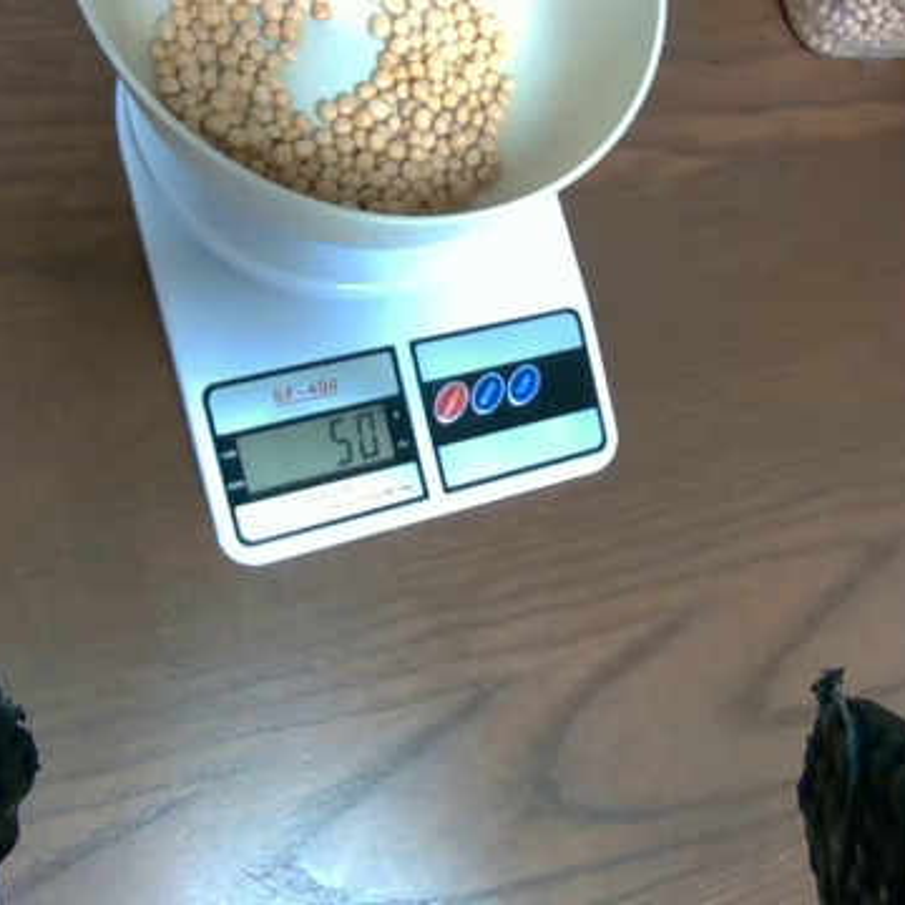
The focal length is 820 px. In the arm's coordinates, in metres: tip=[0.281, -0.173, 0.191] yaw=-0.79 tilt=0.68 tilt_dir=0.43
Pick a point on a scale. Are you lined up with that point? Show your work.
Scale: pixel (393, 378)
Spot straight below the gripper: (267, 645)
Error right in the image ≈ 0.038 m
Error up in the image ≈ 0.091 m
Image right, in the arm's axes = (cos(yaw), sin(yaw)) = (cos(-0.79), sin(-0.79)) = (0.704, -0.710)
Image up, in the arm's axes = (-sin(yaw), cos(yaw)) = (0.710, 0.704)
Move = error right × image right + error up × image up = 0.038 × (0.704, -0.710) + 0.091 × (0.710, 0.704) = (0.091, 0.037) m
Target = tip + move = (0.281, -0.173) + (0.091, 0.037) = (0.372, -0.136) m
Length of the move = √(0.091² + 0.037²) = 0.098 m
Lined up (within 0.02 m)? 0.098 ≥ 0.02, so no
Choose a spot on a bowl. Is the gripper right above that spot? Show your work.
Bowl: pixel (581, 41)
Spot straight below the gripper: (267, 645)
Error right in the image ≈ 0.084 m
Error up in the image ≈ 0.190 m
Image right, in the arm's axes = (cos(yaw), sin(yaw)) = (cos(-0.79), sin(-0.79)) = (0.704, -0.710)
Image up, in the arm's axes = (-sin(yaw), cos(yaw)) = (0.710, 0.704)
Move = error right × image right + error up × image up = 0.084 × (0.704, -0.710) + 0.190 × (0.710, 0.704) = (0.194, 0.074) m
Target = tip + move = (0.281, -0.173) + (0.194, 0.074) = (0.475, -0.099) m
Length of the move = √(0.194² + 0.074²) = 0.208 m
Lined up (within 0.02 m)? 0.208 ≥ 0.02, so no
